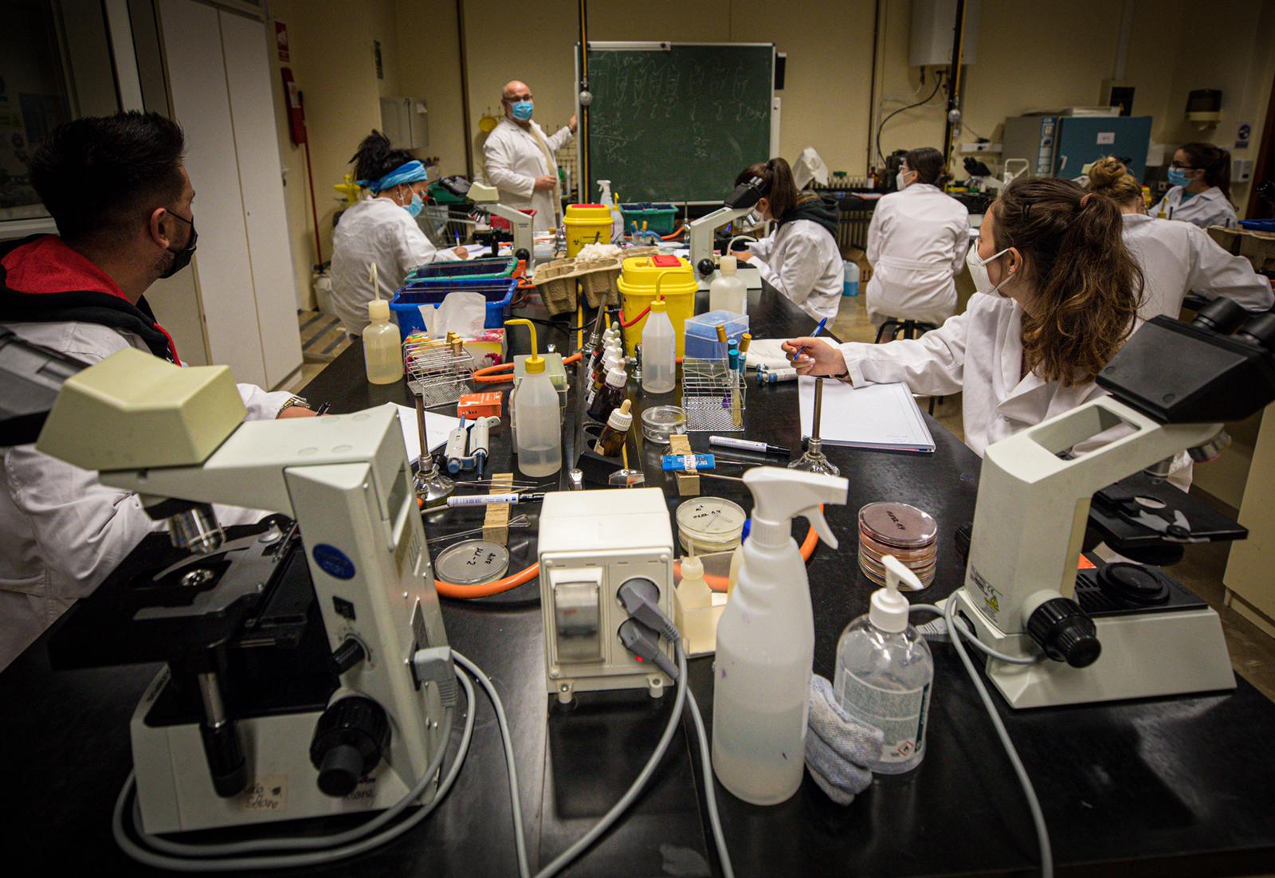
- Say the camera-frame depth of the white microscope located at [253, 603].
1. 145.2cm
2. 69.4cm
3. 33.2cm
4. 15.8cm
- 2
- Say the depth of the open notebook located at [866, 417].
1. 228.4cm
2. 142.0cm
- 2
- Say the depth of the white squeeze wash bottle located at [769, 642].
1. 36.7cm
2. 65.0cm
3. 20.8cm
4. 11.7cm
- 2
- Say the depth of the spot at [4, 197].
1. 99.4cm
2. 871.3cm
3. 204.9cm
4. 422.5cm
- 3
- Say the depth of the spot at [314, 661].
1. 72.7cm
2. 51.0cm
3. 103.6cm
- 1
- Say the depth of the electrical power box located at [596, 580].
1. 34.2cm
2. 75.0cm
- 2
